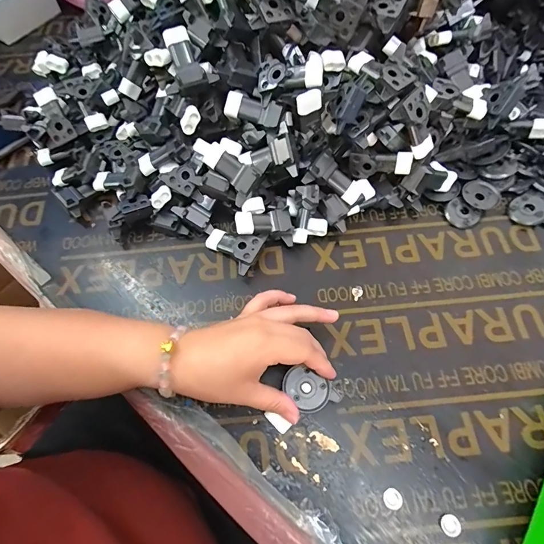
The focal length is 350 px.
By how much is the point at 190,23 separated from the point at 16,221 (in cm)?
30.9

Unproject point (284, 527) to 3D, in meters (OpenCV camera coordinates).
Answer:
(0.010, 0.215, 0.293)

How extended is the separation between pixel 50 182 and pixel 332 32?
386mm

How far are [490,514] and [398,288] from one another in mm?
212

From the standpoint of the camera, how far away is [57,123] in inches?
16.65

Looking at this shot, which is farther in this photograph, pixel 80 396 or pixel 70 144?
pixel 70 144

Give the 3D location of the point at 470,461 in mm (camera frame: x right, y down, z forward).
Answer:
(178, 171, 322)

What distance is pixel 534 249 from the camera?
413mm

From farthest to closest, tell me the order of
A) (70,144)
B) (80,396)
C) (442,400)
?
(70,144) → (442,400) → (80,396)

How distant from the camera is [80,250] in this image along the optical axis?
0.410m

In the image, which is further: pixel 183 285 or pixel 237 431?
pixel 183 285

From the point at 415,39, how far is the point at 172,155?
0.318m

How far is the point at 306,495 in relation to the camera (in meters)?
0.311

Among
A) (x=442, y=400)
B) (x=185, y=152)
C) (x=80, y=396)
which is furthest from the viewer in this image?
(x=185, y=152)

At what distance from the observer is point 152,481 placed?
1.187 ft

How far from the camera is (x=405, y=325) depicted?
1.226 feet

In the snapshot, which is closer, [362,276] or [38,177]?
[362,276]

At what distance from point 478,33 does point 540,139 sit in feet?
0.487

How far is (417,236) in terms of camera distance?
1.374 feet

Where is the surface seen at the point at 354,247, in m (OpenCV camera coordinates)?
(0.096, -0.029, 0.412)

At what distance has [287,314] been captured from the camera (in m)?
0.328

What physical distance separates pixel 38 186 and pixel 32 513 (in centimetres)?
38.1

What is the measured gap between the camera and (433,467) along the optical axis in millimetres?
320
